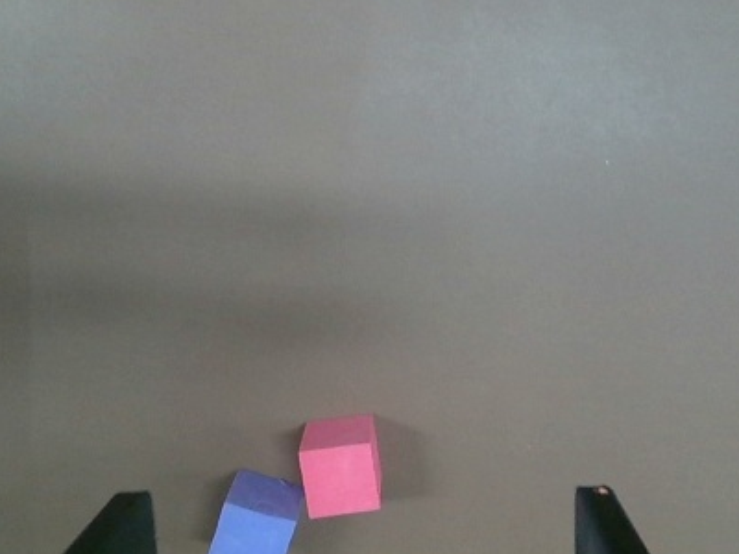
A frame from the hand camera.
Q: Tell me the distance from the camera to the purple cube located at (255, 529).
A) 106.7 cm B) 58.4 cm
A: B
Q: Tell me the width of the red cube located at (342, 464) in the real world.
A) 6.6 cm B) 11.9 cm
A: A
